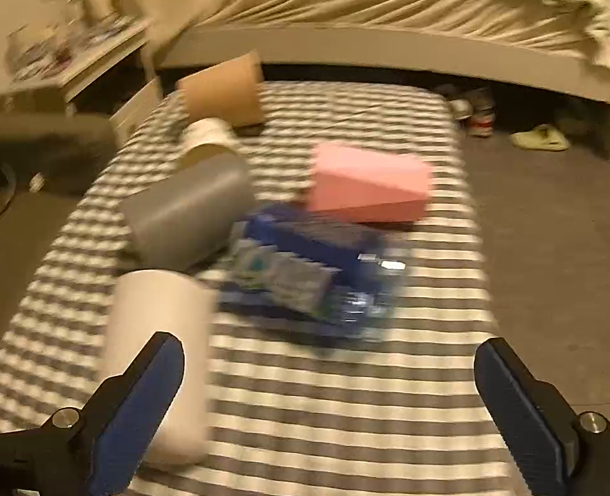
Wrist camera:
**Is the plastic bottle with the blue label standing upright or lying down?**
The bottle is lying down on its side.

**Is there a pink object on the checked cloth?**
Yes, there is.

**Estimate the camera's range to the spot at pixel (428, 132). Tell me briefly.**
I'd estimate 42.0 cm.

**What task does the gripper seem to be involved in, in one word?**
Grasping

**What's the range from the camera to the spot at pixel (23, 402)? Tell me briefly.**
Looks like 22.8 cm.

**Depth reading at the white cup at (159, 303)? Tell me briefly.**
21.2 cm from the camera.

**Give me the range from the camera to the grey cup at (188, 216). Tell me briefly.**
Depth: 27.4 cm.

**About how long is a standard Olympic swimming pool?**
An Olympic swimming pool is 50 metres long.

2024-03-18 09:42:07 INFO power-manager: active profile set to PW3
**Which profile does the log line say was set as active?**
The active profile was set to PW3.

